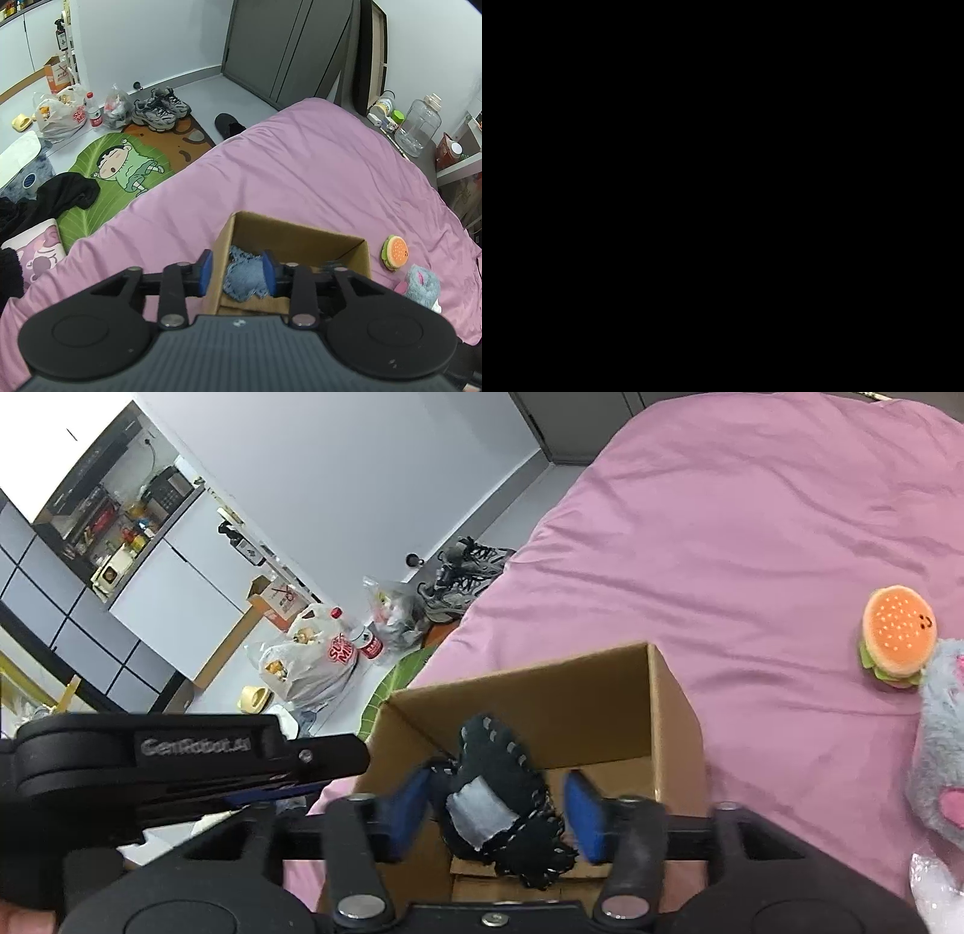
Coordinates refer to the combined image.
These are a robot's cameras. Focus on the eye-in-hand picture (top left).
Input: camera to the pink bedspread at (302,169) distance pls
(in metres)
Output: 0.383 m.
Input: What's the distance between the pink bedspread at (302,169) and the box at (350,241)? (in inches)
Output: 7.5 in.
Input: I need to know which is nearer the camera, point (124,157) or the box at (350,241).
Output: The box at (350,241).
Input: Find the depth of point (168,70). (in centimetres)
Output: 112.1 cm.
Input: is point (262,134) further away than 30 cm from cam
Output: Yep.
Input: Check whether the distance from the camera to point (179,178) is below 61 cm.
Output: Yep.
